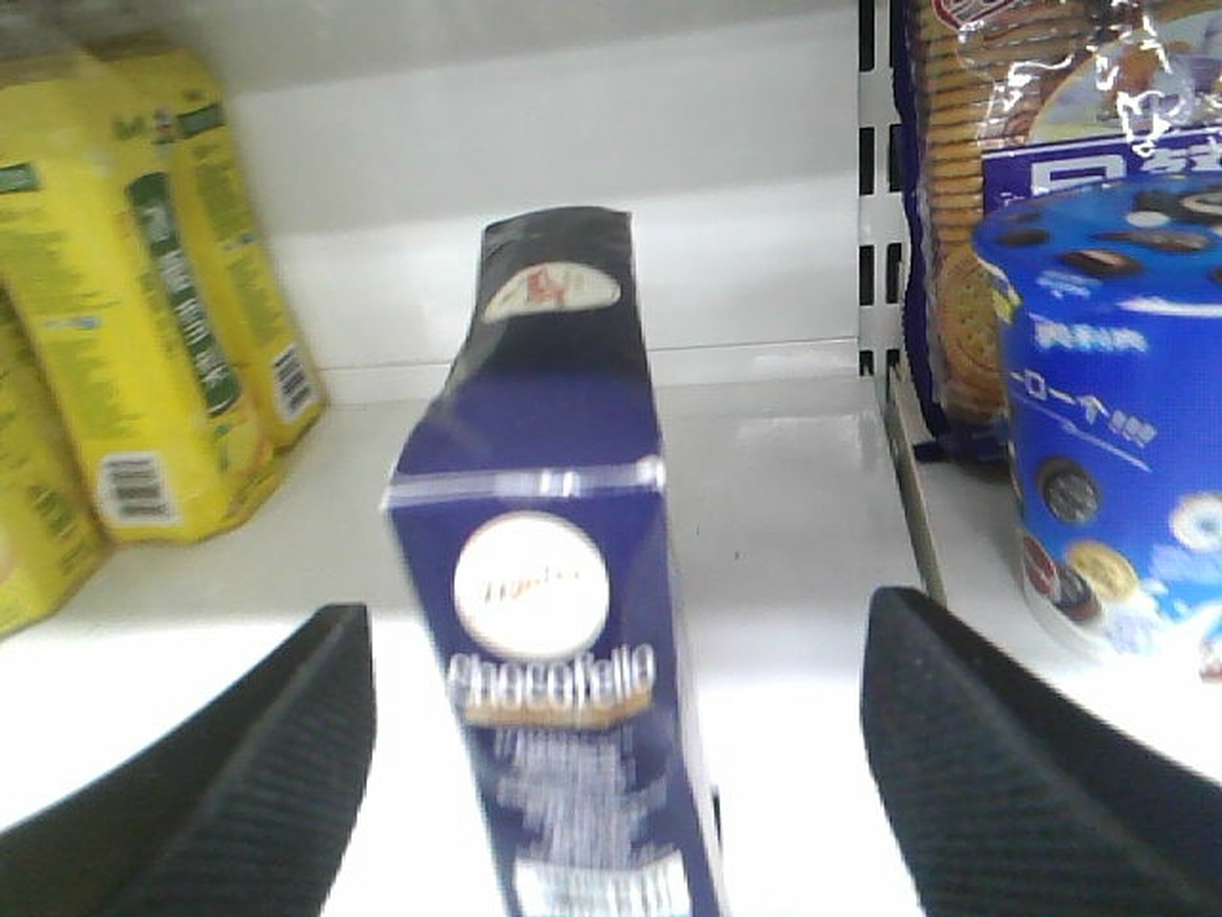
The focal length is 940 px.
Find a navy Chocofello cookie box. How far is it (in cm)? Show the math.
Pixel: (524, 497)
Endpoints: (417, 592), (669, 558)
Apparent span = √((669 - 417)² + (592 - 558)²) = 254 px
Real span ≈ 3.9 cm
Distance from the camera = focal length · real span / apparent span = 940 · 3.9 / 254 = 14.4 cm
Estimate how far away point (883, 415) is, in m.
0.40
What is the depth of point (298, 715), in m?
0.09
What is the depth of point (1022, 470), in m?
0.24
